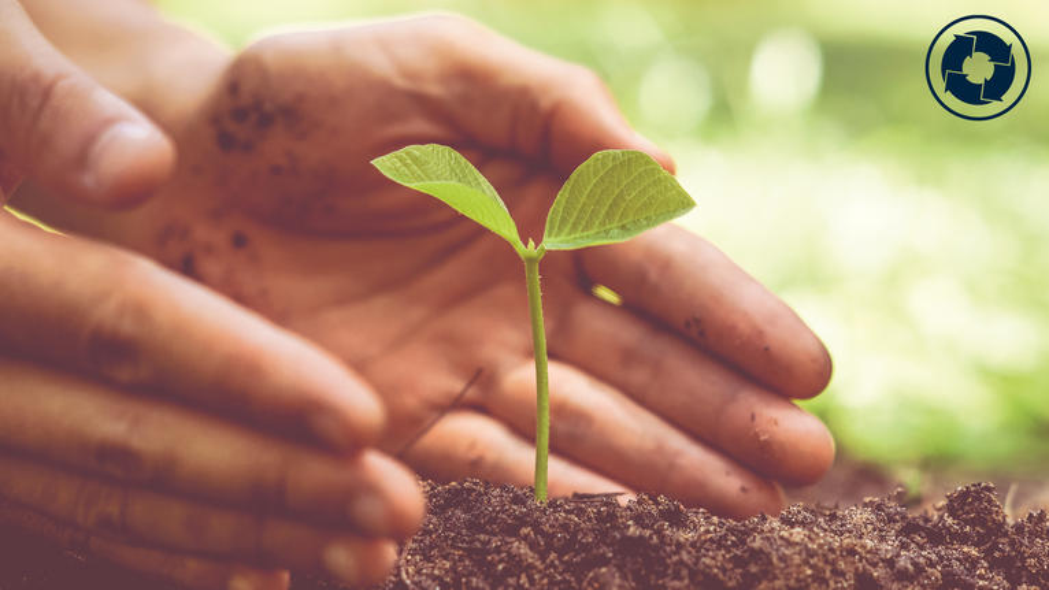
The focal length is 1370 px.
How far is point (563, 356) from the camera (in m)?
0.438
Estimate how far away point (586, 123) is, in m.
0.411
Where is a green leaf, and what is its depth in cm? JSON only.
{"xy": [612, 201], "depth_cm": 32.4}
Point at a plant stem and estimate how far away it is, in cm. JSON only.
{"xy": [540, 368], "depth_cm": 33.2}
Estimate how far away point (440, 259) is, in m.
0.456
